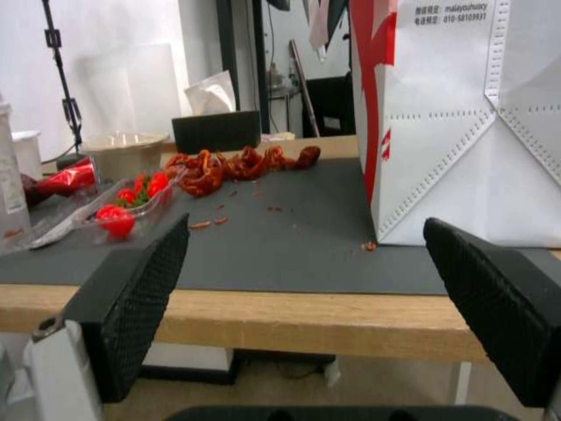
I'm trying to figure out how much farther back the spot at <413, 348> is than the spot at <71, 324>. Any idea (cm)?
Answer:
13.8 cm
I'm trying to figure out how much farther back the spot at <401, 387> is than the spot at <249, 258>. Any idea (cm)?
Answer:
79.7 cm
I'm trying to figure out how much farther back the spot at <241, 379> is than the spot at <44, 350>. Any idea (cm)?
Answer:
114.4 cm
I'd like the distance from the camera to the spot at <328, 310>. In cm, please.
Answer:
22.7 cm
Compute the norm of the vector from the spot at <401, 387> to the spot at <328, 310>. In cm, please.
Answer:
107.8 cm
